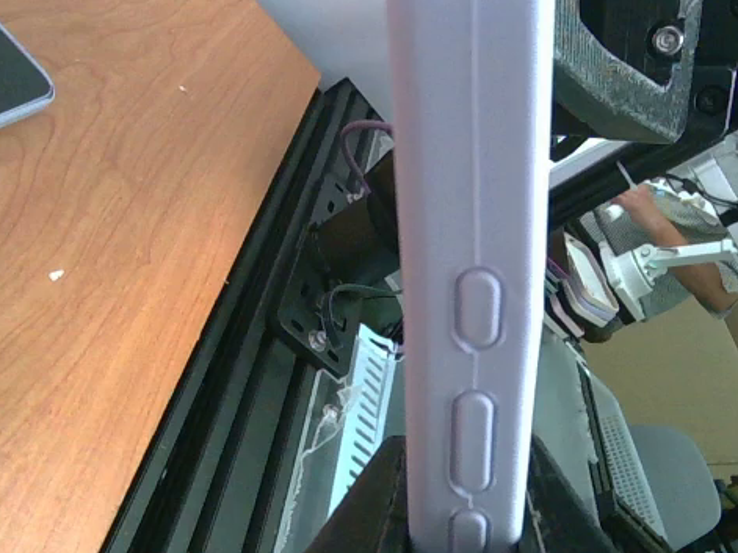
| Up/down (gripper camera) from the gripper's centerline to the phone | up |
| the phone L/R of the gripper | left |
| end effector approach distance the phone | 23.4 cm |
